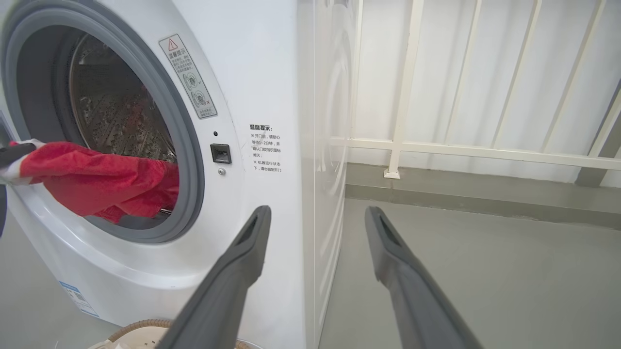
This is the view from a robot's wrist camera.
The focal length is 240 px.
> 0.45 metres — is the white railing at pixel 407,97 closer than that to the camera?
No
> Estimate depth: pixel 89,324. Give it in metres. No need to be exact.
0.58 metres
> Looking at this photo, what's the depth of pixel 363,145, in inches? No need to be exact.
45 inches
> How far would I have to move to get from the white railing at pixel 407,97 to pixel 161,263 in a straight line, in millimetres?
1007 millimetres
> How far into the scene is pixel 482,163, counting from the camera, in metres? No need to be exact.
1.15 metres
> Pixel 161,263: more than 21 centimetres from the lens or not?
Yes
